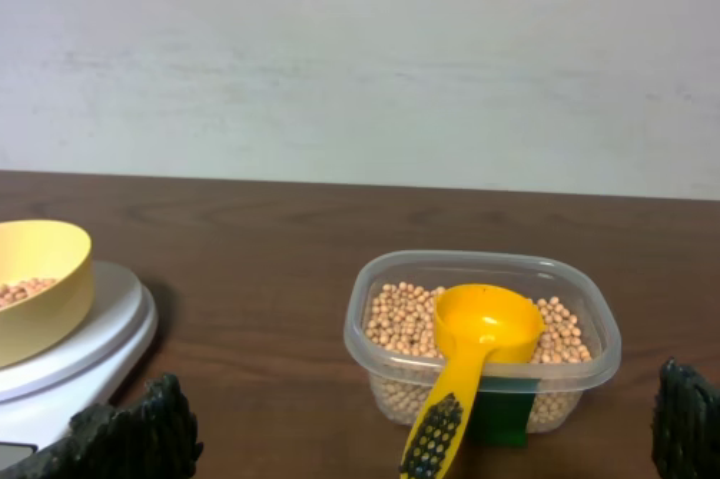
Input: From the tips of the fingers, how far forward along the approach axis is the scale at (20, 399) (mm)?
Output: 137 mm.
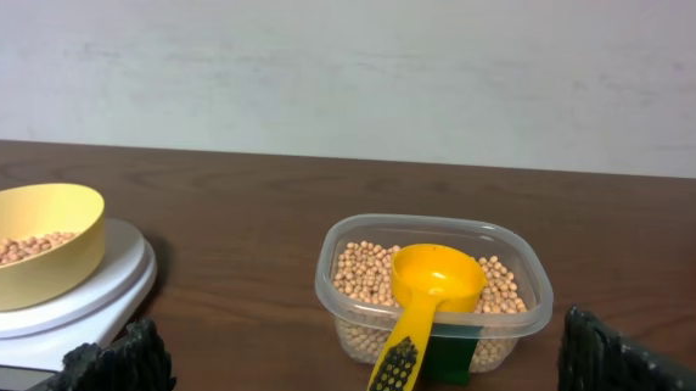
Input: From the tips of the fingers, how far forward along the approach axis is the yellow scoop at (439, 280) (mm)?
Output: 168 mm.
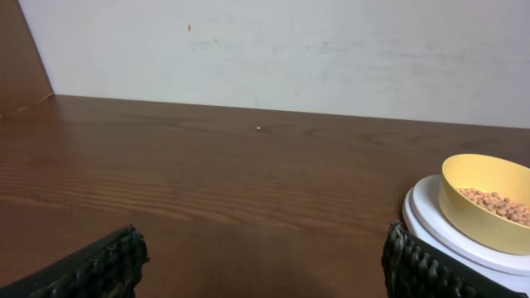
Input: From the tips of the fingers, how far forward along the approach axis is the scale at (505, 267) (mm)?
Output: 102 mm.
